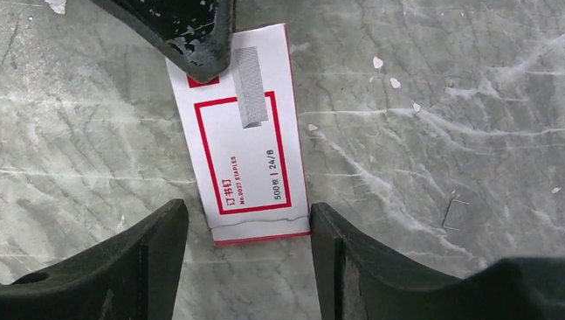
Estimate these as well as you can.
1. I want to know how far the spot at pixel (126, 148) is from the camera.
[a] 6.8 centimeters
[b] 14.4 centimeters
b
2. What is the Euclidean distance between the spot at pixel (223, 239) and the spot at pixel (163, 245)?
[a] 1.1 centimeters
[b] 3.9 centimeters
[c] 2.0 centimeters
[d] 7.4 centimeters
b
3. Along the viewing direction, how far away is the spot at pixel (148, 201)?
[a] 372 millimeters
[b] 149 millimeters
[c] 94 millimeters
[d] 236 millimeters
b
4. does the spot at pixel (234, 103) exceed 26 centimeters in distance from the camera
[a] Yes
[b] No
b
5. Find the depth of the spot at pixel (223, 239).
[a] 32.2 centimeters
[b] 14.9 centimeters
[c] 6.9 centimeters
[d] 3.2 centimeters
b
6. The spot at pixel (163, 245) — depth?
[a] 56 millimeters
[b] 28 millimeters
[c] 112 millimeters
c
